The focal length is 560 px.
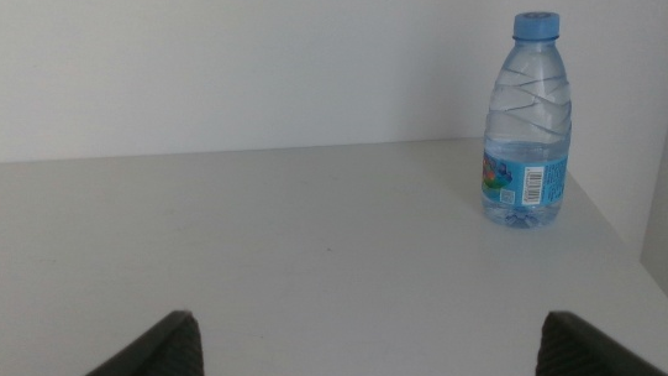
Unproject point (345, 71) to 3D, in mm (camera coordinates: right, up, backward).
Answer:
(12, 126, -607)

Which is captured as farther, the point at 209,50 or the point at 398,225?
the point at 209,50

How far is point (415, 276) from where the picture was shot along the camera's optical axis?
419mm

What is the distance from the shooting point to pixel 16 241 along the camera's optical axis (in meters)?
0.494

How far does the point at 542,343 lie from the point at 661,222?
0.617 metres

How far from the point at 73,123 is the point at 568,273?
1.769 feet

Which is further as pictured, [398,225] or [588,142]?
[588,142]

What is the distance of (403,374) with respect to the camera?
332 mm

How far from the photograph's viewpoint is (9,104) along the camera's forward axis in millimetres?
631

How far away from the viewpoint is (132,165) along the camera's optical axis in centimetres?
63.2

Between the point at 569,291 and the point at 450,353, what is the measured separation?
0.109 meters

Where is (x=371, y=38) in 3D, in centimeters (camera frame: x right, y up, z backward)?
(3.9, 15.6, -59.0)

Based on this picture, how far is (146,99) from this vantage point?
24.64 inches

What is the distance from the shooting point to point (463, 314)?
0.377m

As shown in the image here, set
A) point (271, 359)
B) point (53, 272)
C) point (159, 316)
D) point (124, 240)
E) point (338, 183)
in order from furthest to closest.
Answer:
point (338, 183) > point (124, 240) > point (53, 272) > point (159, 316) > point (271, 359)

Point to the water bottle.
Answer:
(527,125)

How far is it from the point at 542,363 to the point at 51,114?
25.39 inches

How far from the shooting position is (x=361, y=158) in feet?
2.019
